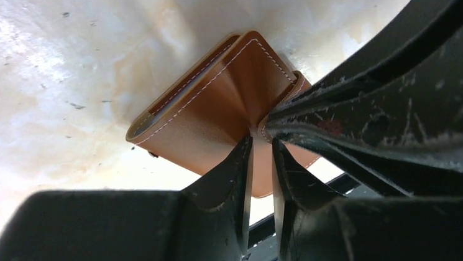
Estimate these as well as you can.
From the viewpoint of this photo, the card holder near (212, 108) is 12.9 cm away.
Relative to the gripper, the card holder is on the left.
